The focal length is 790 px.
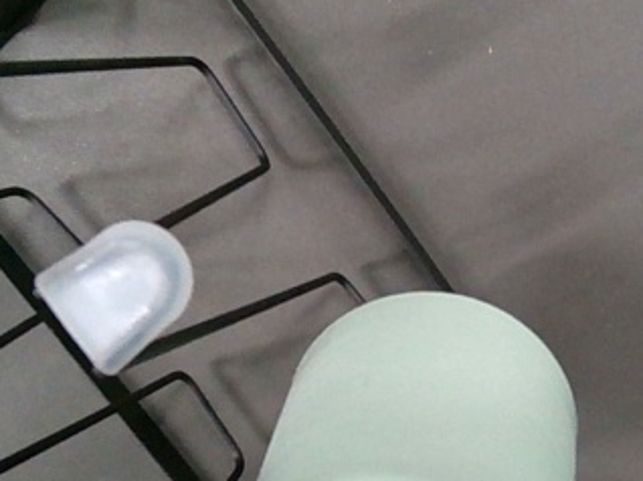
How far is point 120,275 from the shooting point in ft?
0.451

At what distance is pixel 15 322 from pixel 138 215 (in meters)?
0.068

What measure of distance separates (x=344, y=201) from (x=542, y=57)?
85mm

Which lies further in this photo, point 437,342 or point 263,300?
point 263,300

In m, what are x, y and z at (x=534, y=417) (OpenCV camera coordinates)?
(0.043, 0.036, 0.152)

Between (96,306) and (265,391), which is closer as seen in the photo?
(96,306)

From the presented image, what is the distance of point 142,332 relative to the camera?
0.454ft

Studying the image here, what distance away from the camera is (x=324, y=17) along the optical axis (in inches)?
10.79

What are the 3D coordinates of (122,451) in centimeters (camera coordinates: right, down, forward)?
(-7.8, 8.5, 32.3)

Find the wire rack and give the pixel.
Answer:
[195,193]

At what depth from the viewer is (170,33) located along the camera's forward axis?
0.287m

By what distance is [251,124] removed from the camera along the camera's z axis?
28.6 centimetres

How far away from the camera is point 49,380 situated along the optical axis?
0.324 metres

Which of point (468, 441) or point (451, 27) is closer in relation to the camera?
point (468, 441)

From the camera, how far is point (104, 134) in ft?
0.982

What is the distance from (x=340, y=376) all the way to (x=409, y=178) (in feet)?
0.426

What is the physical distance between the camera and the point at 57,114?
0.990ft

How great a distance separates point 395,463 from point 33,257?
226 millimetres
